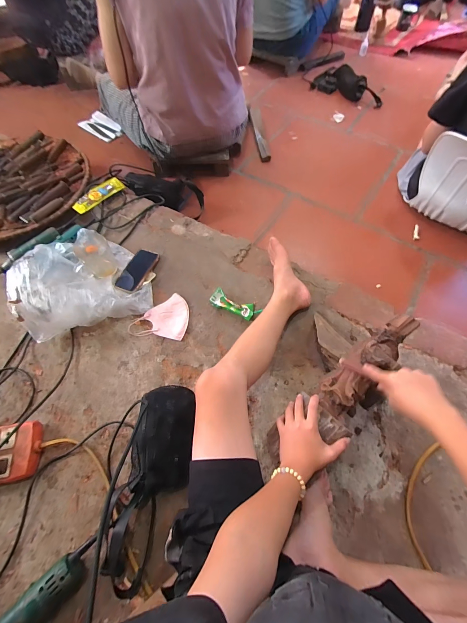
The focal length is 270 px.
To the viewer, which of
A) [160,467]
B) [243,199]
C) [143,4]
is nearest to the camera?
[160,467]

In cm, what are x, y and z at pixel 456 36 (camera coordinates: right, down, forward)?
(122.9, -151.5, 147.3)

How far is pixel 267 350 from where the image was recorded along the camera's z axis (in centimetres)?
56.5

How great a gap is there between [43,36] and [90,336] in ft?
4.591

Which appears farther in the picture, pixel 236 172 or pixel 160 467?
pixel 236 172

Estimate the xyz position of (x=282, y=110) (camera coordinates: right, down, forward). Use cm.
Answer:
(22.6, -93.7, 124.3)

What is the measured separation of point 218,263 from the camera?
76.2 centimetres

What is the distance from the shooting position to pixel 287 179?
1051 millimetres

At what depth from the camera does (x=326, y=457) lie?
41.5cm

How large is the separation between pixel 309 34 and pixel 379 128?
58.0 centimetres

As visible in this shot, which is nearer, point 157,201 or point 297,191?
point 157,201

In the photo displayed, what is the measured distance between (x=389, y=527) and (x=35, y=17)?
79.63 inches

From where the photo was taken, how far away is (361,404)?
0.595 meters

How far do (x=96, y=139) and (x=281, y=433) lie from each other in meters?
1.344

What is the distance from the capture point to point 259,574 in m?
0.242

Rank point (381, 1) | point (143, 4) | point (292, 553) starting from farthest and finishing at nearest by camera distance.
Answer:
point (381, 1)
point (143, 4)
point (292, 553)

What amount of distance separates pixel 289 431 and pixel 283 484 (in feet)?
0.352

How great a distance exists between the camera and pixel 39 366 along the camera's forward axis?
64.4 cm

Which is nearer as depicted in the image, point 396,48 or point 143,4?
point 143,4

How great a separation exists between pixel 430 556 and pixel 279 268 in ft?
2.034

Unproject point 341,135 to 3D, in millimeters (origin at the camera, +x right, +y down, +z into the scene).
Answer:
(469, -767, 1162)

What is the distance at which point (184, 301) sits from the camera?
28.21 inches

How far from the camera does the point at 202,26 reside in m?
0.676
